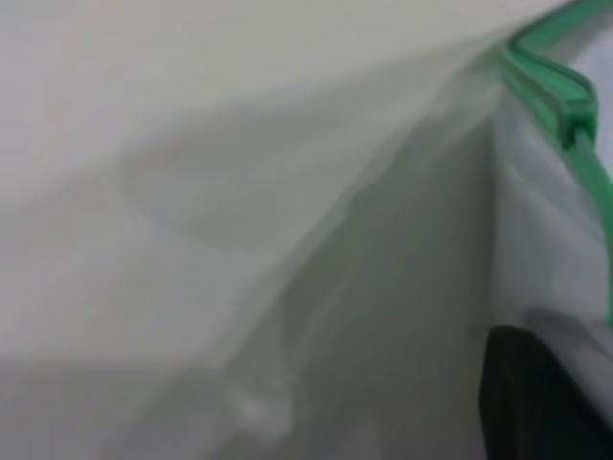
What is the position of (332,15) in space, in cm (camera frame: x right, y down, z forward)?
(0.6, -6.8, 18.0)

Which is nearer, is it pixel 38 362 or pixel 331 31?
pixel 38 362

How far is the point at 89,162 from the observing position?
132 mm

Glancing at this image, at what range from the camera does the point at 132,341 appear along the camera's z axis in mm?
127

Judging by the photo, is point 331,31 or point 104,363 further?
point 331,31

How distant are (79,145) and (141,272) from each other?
0.032m

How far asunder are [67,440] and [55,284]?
0.102 feet

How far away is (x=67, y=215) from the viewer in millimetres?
127

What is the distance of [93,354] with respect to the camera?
0.403ft

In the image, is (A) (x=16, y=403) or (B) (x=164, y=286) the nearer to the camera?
(A) (x=16, y=403)

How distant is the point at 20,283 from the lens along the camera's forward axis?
4.59 inches

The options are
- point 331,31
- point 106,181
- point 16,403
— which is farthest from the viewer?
point 331,31

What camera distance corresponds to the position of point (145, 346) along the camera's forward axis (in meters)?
0.128

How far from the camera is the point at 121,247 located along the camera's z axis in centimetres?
13.1

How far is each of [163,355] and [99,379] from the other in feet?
0.046

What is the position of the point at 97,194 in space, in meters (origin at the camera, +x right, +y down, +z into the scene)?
(-0.048, -0.010, 0.131)

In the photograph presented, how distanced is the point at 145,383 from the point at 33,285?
0.101 ft

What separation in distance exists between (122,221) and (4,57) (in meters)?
0.043

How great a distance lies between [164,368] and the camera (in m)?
0.129

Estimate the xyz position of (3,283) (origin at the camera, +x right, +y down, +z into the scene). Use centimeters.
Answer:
(-6.0, 0.9, 11.5)

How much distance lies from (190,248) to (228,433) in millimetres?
43

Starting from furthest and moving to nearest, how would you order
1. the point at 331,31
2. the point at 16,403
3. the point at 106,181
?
1. the point at 331,31
2. the point at 106,181
3. the point at 16,403

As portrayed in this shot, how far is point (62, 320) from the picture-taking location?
0.122m
